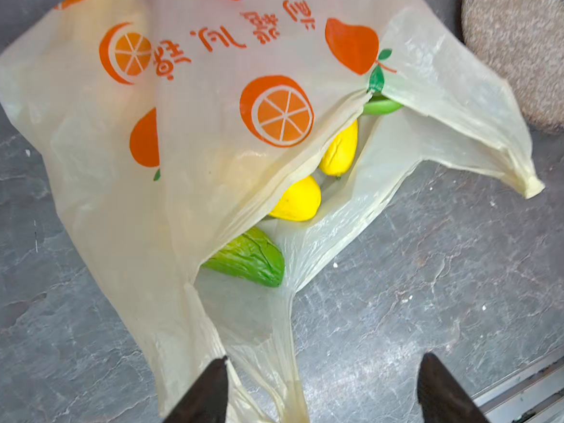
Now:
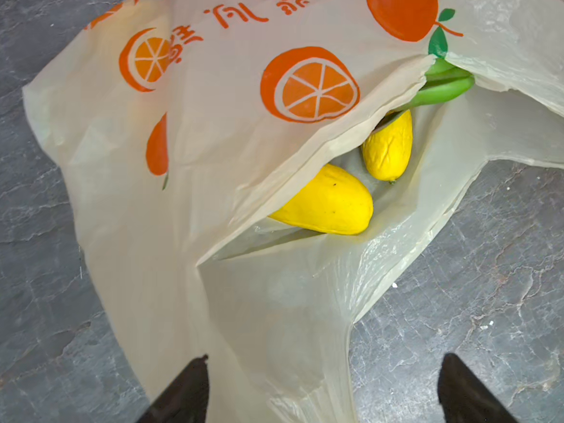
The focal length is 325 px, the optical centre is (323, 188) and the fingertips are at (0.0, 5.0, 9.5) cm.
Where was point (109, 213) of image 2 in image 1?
[93, 192]
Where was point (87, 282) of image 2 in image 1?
[46, 256]
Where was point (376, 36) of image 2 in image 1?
[330, 68]
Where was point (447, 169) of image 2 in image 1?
[383, 166]
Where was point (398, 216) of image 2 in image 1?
[338, 204]
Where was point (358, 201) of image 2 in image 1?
[309, 193]
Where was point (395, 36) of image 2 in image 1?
[346, 66]
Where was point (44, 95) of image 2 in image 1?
[14, 70]
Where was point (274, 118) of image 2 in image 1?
[251, 135]
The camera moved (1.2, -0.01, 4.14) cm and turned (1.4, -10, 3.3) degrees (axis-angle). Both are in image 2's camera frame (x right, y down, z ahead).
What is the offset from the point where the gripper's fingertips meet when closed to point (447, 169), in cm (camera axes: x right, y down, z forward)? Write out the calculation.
In image 1: (383, 166)
Lens distortion: small
Without the rotation = (383, 166) rotated by (-1.4, 10, -3.3) degrees = (443, 168)
Shift in x = 443 - 447 = -4 px, too small to triangulate
Depth: about 29.9 cm
Right of the camera: about 11.5 cm
Down from the camera: about -1.6 cm
From the fingertips = (right, down, depth) - fingertips = (11.5, -1.6, 29.9) - (0.0, 5.0, 9.5) = (11.5, -6.6, 20.4) cm
Between the fingers? no
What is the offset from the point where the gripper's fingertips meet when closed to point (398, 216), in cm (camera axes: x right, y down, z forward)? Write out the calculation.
In image 1: (338, 204)
Lens distortion: small
Without the rotation = (338, 204) rotated by (-1.4, 10, -3.3) degrees = (397, 210)
Shift in y = 210 - 216 = -6 px, too small to triangulate
Depth: about 27.5 cm
Right of the camera = (x - centre x) * depth / focal length = (398 - 323) * 27.5 / 325 = 6.3 cm
Down from the camera = (y - centre y) * depth / focal length = (216 - 188) * 27.5 / 325 = 2.4 cm
From the fingertips = (right, down, depth) - fingertips = (6.3, 2.4, 27.5) - (0.0, 5.0, 9.5) = (6.3, -2.6, 18.0) cm
Between the fingers? no
